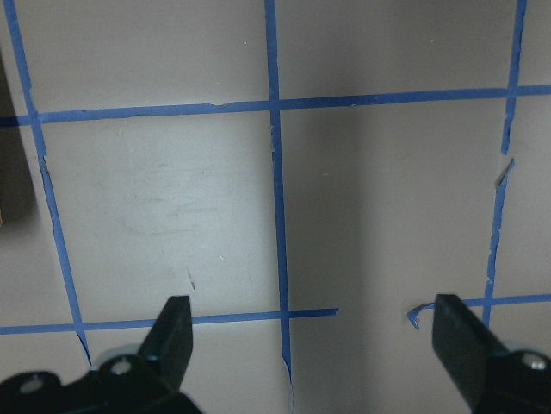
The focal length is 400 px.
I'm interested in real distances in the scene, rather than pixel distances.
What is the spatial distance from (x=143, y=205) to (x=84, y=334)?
17.5cm

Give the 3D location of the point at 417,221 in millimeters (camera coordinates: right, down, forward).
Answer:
(145, 17, 434)

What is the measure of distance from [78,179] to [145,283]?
0.13 metres

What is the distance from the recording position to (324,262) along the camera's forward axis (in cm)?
44.6

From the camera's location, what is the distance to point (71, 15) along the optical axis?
0.37 m

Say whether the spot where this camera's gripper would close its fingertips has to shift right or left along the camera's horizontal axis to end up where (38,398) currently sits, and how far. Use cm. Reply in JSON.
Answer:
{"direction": "left", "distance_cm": 6.5}

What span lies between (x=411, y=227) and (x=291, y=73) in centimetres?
20.5

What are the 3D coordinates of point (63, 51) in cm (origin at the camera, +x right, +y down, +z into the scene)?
(-20.5, -14.4, 37.5)

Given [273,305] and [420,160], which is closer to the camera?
[420,160]

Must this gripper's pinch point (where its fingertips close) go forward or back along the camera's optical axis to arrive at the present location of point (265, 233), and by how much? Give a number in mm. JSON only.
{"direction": "forward", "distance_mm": 275}

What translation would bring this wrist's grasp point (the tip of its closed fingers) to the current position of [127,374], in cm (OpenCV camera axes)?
(-4.8, 0.1, -6.4)

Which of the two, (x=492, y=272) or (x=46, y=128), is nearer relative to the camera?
(x=46, y=128)

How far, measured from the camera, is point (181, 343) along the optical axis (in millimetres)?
130

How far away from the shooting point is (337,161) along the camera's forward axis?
1.356ft

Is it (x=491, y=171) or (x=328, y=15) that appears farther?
(x=491, y=171)

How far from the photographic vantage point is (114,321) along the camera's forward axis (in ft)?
1.51

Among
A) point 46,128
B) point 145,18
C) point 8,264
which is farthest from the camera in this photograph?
point 8,264

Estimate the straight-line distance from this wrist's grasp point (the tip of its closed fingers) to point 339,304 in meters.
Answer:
0.32

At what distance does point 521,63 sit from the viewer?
0.39 meters

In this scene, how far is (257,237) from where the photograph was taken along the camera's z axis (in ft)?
1.43

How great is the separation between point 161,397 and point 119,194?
369 millimetres

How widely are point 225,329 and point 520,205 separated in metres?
0.35

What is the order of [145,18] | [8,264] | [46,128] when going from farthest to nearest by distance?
[8,264], [46,128], [145,18]

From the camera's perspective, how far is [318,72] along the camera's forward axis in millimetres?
387

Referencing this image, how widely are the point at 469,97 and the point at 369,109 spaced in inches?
3.91

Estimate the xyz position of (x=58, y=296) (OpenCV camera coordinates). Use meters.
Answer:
(-0.251, 0.101, 0.449)

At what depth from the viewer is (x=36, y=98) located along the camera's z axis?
0.39 metres
